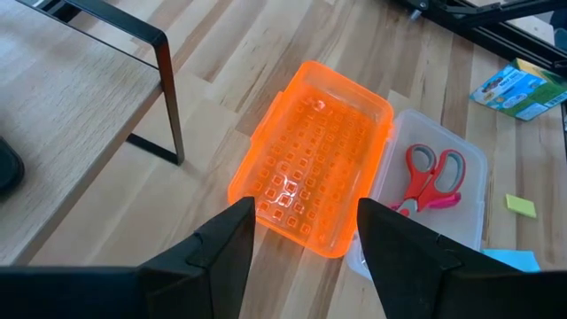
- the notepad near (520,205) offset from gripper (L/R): Right by 12.5 inches
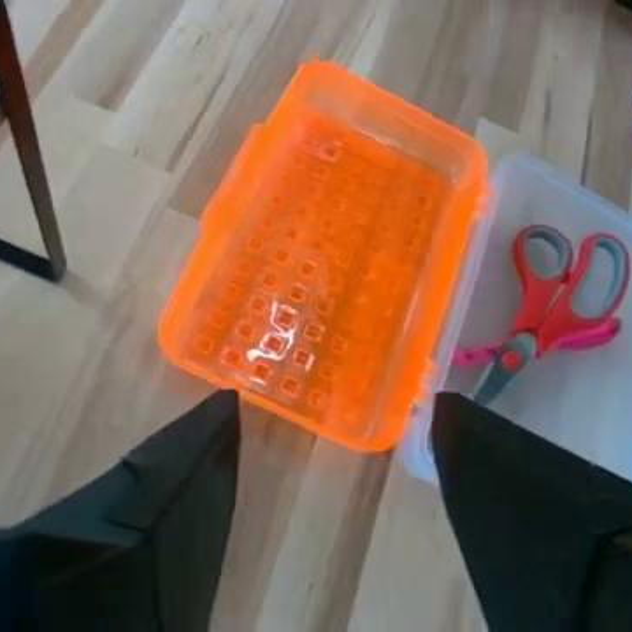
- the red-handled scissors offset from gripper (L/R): Right by 5.7 inches
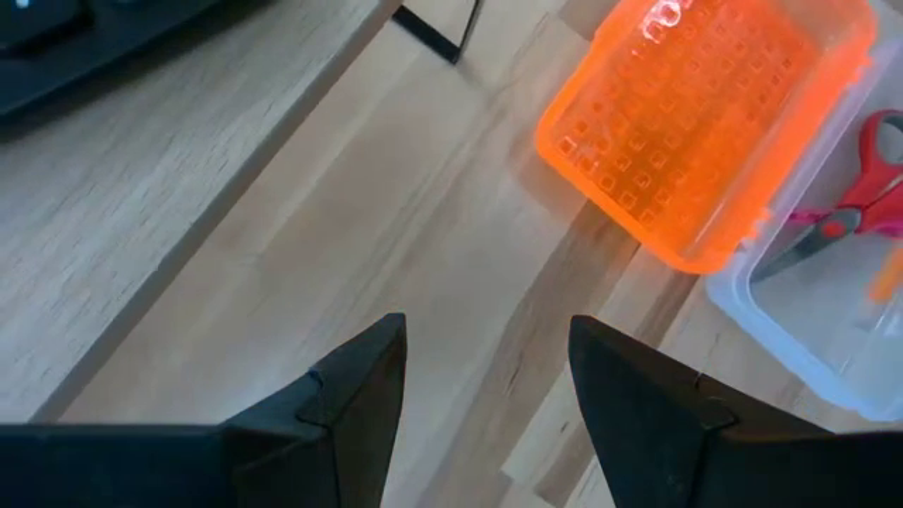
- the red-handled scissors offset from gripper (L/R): Right by 10.0 inches
